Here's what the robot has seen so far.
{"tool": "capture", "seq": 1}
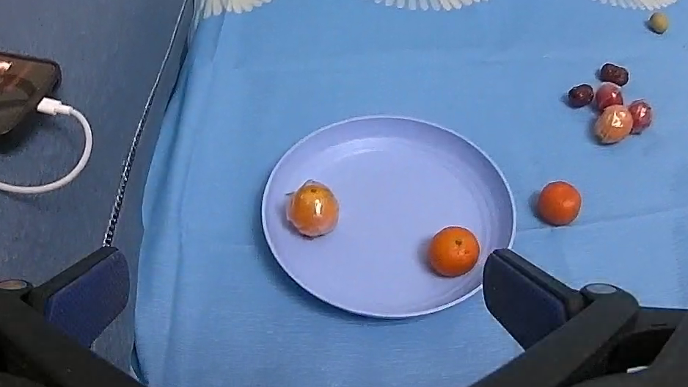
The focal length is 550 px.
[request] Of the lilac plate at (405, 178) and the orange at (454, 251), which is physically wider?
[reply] The lilac plate.
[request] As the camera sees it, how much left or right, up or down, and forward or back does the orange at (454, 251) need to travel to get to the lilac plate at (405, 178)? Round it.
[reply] 2 cm to the left / 5 cm up / 8 cm forward.
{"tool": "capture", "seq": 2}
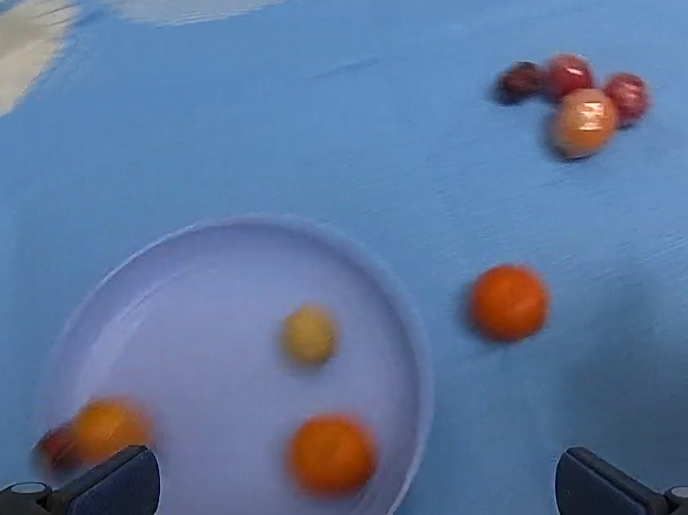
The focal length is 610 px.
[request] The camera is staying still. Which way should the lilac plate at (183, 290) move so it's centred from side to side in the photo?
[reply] Right.
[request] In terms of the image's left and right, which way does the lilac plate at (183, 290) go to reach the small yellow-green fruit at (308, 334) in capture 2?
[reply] Right.
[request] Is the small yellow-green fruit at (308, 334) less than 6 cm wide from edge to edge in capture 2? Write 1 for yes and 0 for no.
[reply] 1
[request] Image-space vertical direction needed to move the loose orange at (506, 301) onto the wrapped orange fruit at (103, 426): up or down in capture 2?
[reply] Down.
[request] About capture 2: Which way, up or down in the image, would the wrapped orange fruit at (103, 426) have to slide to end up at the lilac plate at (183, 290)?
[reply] Up.
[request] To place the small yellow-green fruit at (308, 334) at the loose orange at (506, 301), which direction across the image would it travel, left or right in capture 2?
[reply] Right.
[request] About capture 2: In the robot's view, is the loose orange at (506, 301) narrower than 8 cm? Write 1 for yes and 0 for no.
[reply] 1
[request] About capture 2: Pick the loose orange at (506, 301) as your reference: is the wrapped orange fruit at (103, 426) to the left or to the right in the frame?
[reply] Left.
